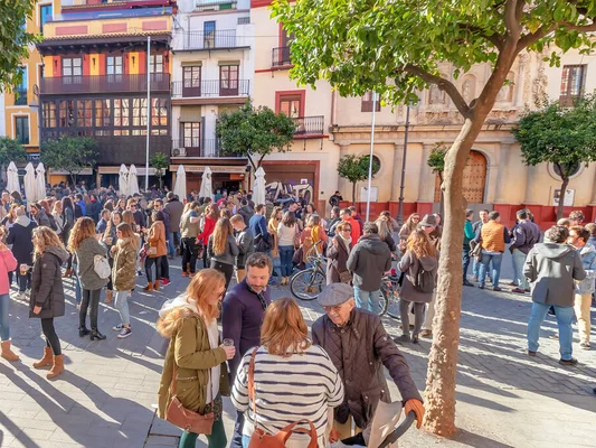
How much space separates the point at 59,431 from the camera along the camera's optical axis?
11.7ft

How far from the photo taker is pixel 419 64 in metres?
4.26

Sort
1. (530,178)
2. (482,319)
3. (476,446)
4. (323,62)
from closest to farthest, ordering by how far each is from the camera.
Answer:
(476,446)
(323,62)
(482,319)
(530,178)

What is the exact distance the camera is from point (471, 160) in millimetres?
20713

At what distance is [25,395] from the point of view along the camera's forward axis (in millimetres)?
4110

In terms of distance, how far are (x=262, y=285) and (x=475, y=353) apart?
399cm

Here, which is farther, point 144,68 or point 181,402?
point 144,68

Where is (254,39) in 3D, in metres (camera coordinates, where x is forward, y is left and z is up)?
(22.79, 2.61, 10.98)

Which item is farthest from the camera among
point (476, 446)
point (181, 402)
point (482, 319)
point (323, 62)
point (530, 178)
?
point (530, 178)

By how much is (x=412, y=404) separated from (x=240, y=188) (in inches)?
869

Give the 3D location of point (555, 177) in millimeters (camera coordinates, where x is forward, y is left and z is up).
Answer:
(19350, -12946, 2339)

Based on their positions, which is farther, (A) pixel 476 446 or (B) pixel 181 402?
(A) pixel 476 446

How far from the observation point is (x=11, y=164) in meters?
15.4

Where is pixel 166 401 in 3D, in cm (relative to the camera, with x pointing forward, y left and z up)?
(274, 95, -127)

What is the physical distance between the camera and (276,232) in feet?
30.5

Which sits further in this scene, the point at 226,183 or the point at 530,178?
the point at 226,183

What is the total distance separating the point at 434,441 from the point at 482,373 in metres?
1.79

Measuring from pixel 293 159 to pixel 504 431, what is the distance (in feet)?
63.7

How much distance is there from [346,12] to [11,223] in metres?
7.66

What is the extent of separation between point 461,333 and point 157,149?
22.7 metres

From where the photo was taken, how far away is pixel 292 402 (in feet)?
6.97

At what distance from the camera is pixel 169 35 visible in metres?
23.6

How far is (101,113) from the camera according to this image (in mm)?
25072
